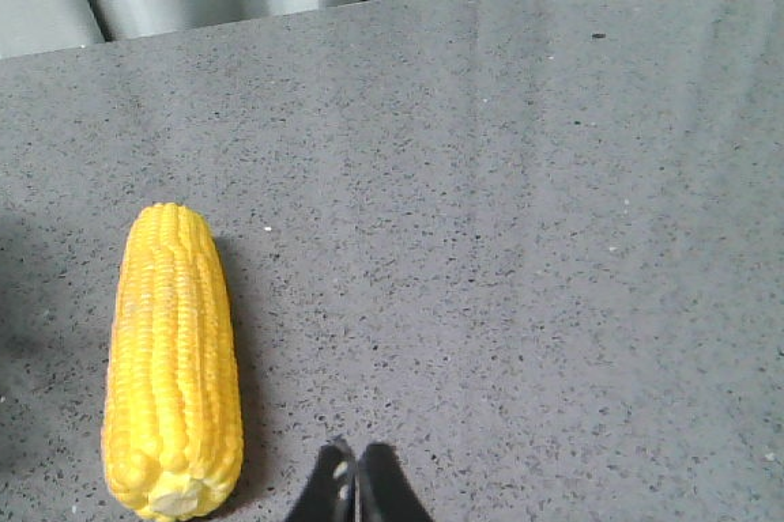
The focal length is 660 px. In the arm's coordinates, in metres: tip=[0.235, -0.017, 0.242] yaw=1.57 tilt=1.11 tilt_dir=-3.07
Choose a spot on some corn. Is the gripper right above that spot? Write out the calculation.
Corn: at (172, 438)
Going straight down, the gripper lands: below the picture
Error right in the picture ≈ -0.073 m
Error up in the picture ≈ 0.069 m
Picture right, in the arm's axes = (cos(yaw), sin(yaw)) = (cos(1.57), sin(1.57)) = (0.001, 1.000)
Picture up, in the arm's axes = (-sin(yaw), cos(yaw)) = (-1.000, 0.001)
Move = error right × picture right + error up × picture up = -0.073 × (0.001, 1.000) + 0.069 × (-1.000, 0.001) = (-0.069, -0.073) m
Goal = tip + move = (0.235, -0.017) + (-0.069, -0.073) = (0.166, -0.090) m
Length of the move = √((-0.069)² + (-0.073)²) = 0.100 m
Lined up (within 0.02 m)? 0.100 ≥ 0.02, so no
